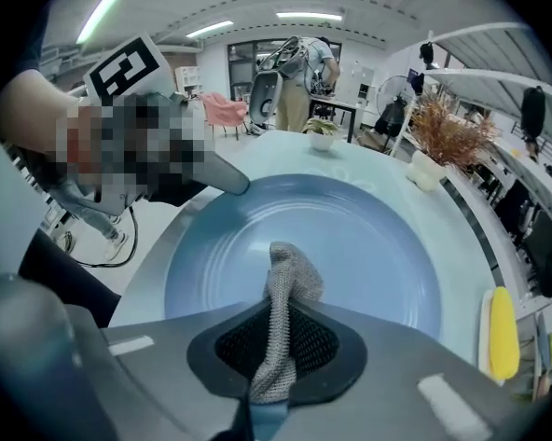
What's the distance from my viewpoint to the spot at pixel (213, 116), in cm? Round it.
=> 196 cm
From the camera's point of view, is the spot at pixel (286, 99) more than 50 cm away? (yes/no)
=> yes
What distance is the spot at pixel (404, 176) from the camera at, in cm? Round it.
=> 29 cm
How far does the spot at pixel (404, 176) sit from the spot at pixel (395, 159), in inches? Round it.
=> 5 in
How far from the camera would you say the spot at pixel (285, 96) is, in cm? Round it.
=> 101 cm
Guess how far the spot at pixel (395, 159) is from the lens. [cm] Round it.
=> 36 cm
